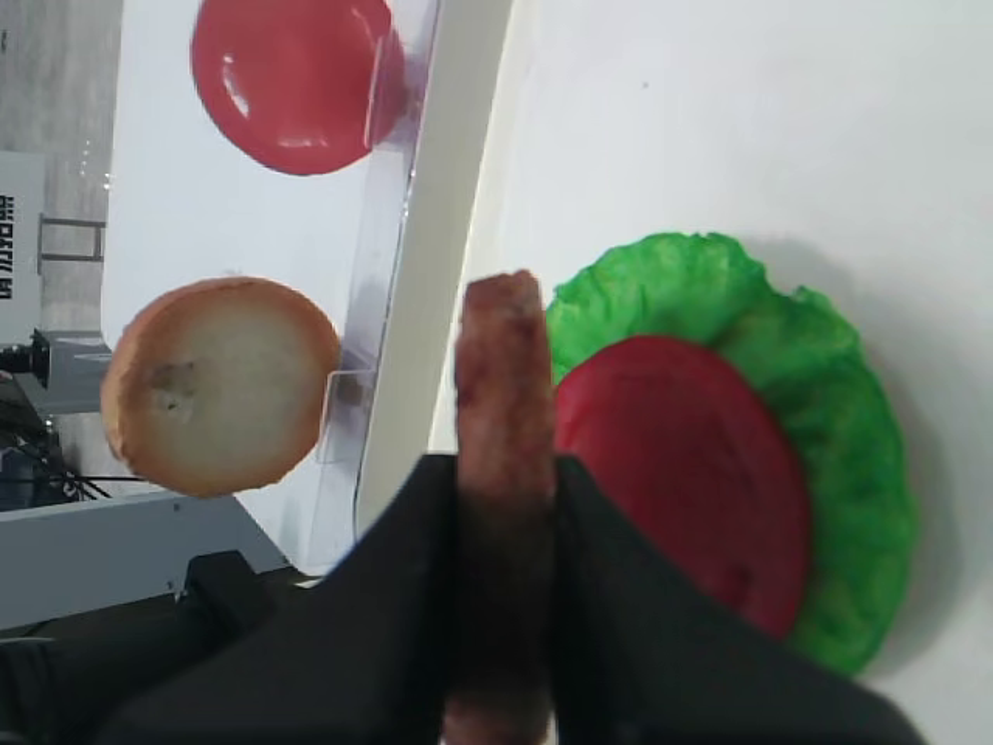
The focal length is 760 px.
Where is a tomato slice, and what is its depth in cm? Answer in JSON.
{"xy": [671, 430], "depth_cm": 18.0}
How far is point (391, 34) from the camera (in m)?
0.280
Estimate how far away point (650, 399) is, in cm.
18.4
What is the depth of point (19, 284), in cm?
368.4
